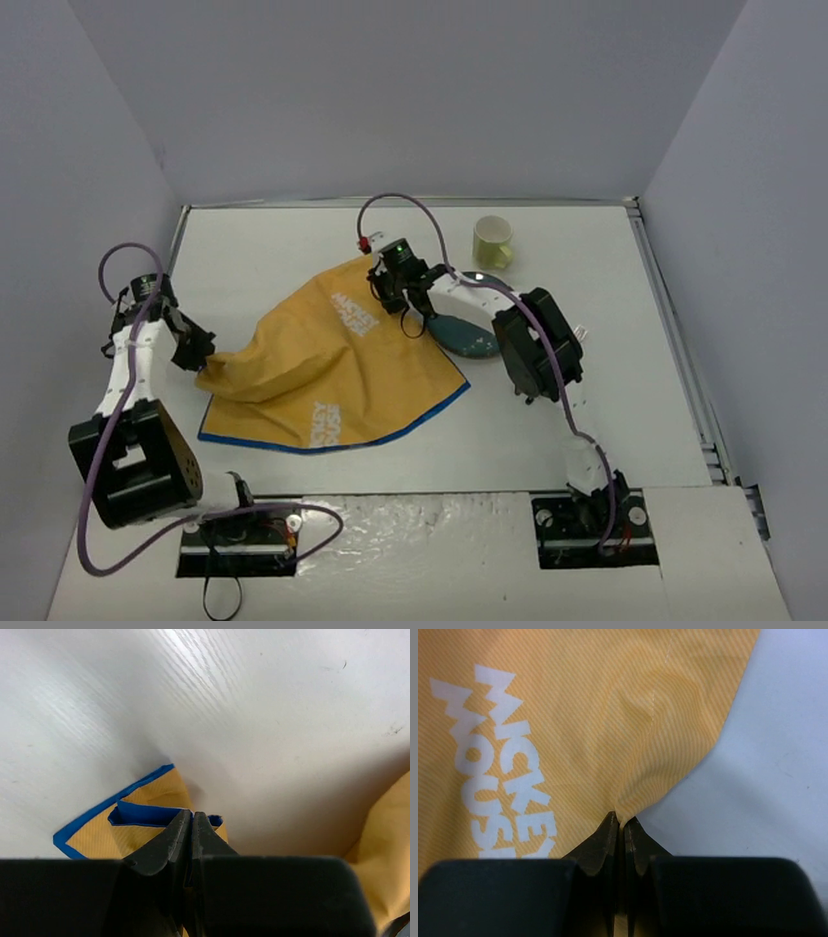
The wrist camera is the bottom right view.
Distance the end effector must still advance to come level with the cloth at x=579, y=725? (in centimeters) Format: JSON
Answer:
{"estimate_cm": 3.5}
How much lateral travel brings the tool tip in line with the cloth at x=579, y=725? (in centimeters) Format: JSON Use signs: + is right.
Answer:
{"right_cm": -2.4}
